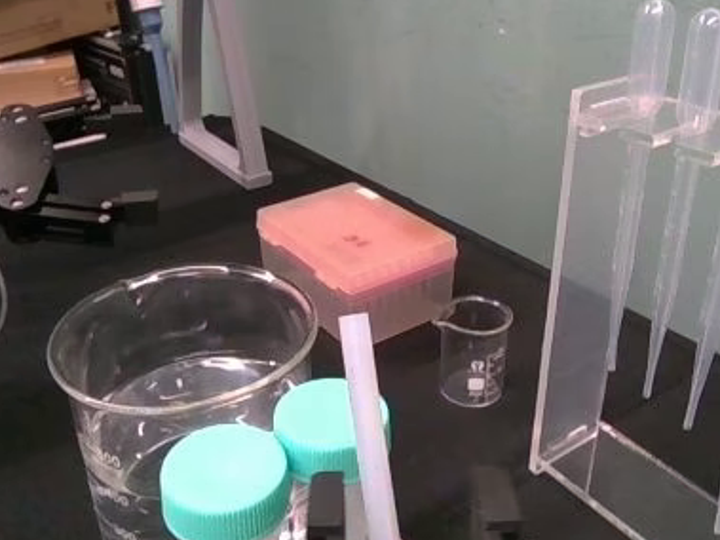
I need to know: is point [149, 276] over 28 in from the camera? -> Nope.
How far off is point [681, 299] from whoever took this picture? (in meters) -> 0.703 m.
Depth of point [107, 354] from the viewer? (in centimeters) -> 29.1 cm.
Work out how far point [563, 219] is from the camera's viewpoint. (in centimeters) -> 30.1 cm.
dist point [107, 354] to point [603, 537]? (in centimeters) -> 22.5 cm.
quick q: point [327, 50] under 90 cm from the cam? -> Nope.
